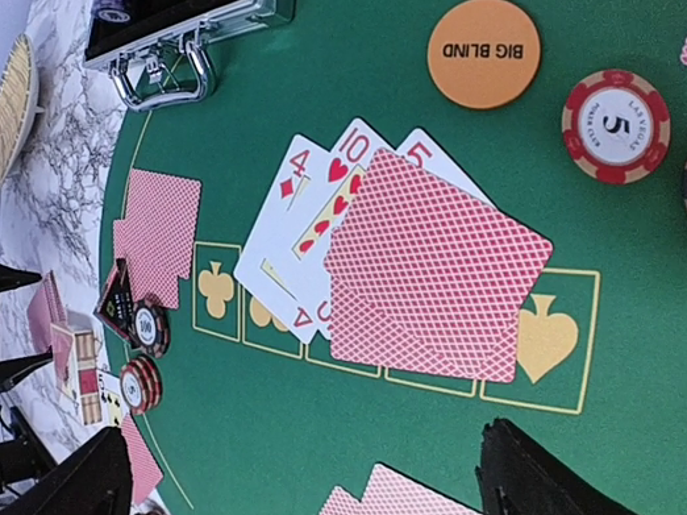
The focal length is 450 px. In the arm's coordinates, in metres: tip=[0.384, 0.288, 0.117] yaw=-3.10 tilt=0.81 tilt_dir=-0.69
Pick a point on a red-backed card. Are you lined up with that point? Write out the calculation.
Red-backed card: pixel (402, 513)
Where the gripper would land if lowered vertically: (458, 360)
Gap right in the picture: about -0.024 m
Gap up in the picture: about -0.081 m
Picture right, in the arm's axes = (cos(yaw), sin(yaw)) = (cos(-3.10), sin(-3.10)) = (-0.999, -0.042)
Picture up, in the arm's axes = (-sin(yaw), cos(yaw)) = (0.042, -0.999)
Move = gap right * picture right + gap up * picture up = -0.024 * (-0.999, -0.042) + (-0.081) * (0.042, -0.999) = (0.021, 0.082) m
Goal = tip + move = (0.384, 0.288) + (0.021, 0.082) = (0.405, 0.370) m
Distance to move = sqrt(0.021^2 + 0.082^2) = 0.085 m
Lined up (within 0.02 m)? 0.085 >= 0.02, so no
